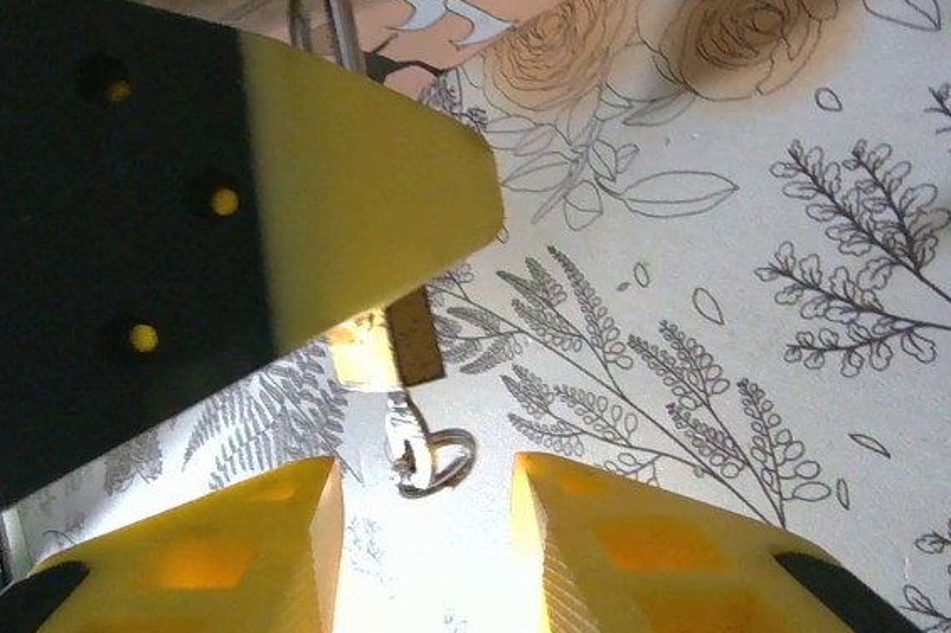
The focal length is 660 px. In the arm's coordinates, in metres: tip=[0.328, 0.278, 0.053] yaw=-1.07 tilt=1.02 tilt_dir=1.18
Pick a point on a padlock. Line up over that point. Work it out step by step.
Padlock: at (372, 344)
Where the gripper would land: (586, 471)
Error right in the picture ≈ -0.003 m
Error up in the picture ≈ 0.020 m
Picture right, in the arm's axes = (cos(yaw), sin(yaw)) = (cos(-1.07), sin(-1.07)) = (0.480, -0.877)
Picture up, in the arm's axes = (-sin(yaw), cos(yaw)) = (0.877, 0.480)
Move = error right × picture right + error up × picture up = -0.003 × (0.480, -0.877) + 0.020 × (0.877, 0.480) = (0.016, 0.012) m
Goal = tip + move = (0.328, 0.278) + (0.016, 0.012) = (0.344, 0.290) m
Distance to move = √(0.016² + 0.012²) = 0.02000 m
Lined up before moving (within 0.02 m)? 0.02000 ≥ 0.02, so no
